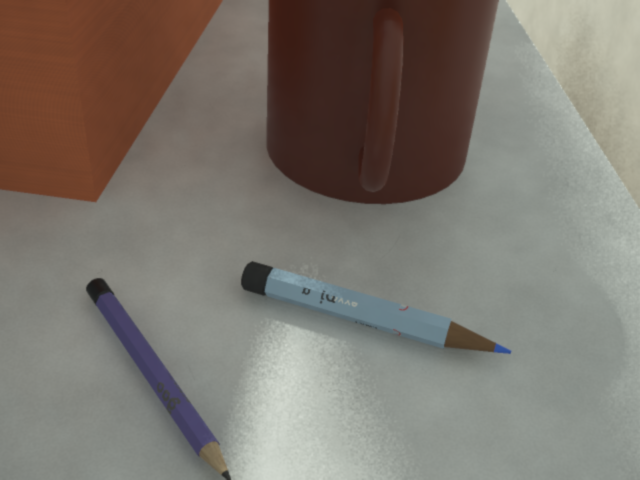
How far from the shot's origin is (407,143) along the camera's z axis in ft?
0.994

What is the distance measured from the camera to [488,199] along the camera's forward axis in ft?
1.071

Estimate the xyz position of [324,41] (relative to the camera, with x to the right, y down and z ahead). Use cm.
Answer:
(0.2, -7.1, 28.2)

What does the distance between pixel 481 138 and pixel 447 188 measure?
47 millimetres

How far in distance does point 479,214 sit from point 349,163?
2.26 inches

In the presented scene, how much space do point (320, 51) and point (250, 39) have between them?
0.519 feet

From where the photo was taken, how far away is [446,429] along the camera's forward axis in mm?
233

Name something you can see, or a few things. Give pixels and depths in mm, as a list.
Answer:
- mug (337,93): 291 mm

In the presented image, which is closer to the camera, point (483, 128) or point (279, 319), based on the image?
point (279, 319)

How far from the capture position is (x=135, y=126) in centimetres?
34.4

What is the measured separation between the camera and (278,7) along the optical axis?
11.53 inches

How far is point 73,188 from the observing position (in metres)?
0.307

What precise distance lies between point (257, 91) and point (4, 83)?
0.135 metres

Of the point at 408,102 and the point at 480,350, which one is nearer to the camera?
the point at 480,350

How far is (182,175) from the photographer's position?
1.074 feet

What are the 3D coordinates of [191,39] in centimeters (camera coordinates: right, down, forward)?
(-6.8, -10.6, 41.5)

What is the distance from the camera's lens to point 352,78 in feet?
0.937

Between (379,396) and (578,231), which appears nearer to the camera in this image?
(379,396)
